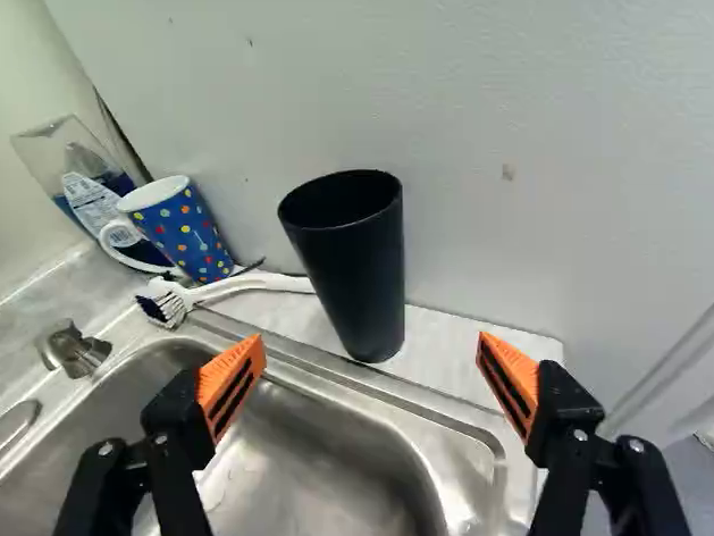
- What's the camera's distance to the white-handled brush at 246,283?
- 38.5 cm
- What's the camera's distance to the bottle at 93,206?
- 35.8 cm
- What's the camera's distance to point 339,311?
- 22.5 cm
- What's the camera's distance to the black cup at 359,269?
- 18.8 cm
